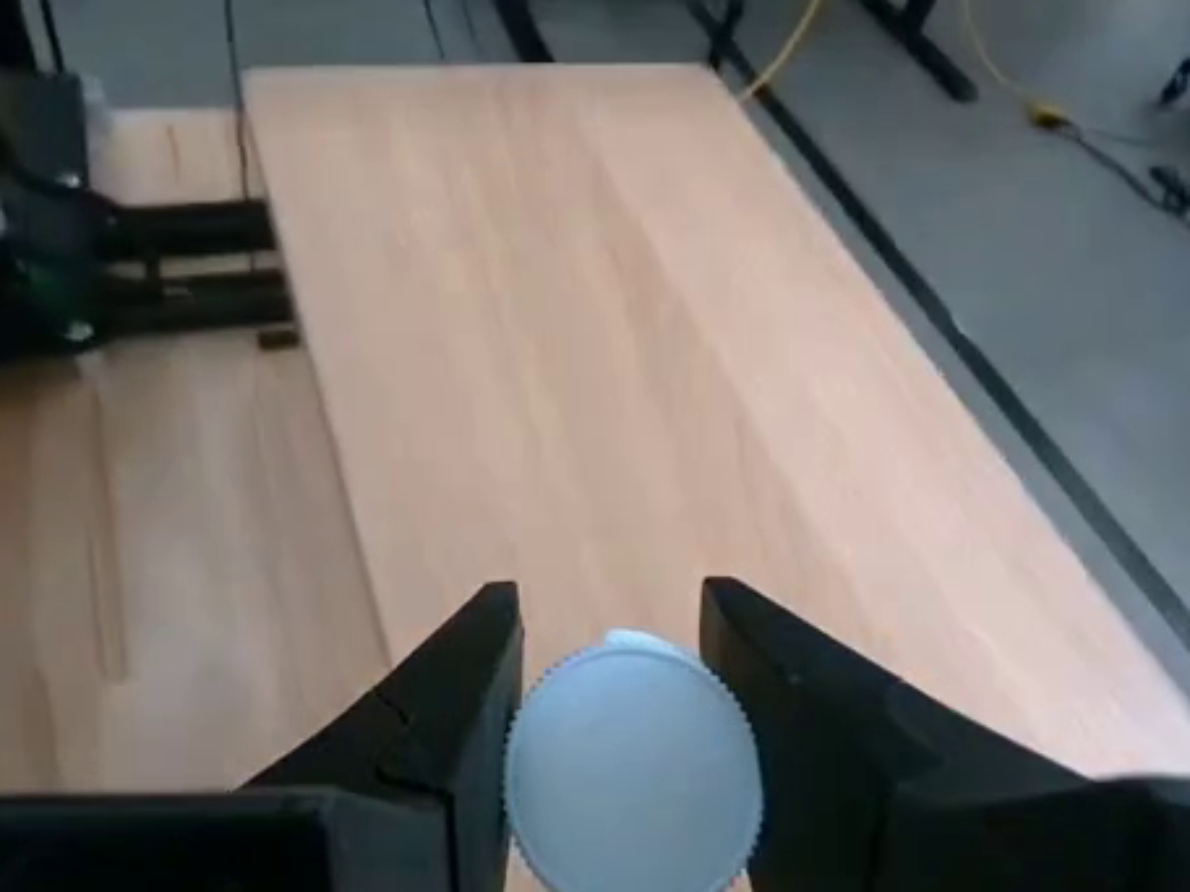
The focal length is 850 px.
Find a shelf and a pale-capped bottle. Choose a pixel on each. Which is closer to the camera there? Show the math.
Shelf: pixel (625, 340), depth ≈ 25.4 cm
Pale-capped bottle: pixel (630, 773), depth ≈ 8.0 cm
Depths: 8.0 < 25.4
Closer: pale-capped bottle
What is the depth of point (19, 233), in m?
0.38
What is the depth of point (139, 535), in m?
0.34
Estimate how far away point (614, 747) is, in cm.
8.1
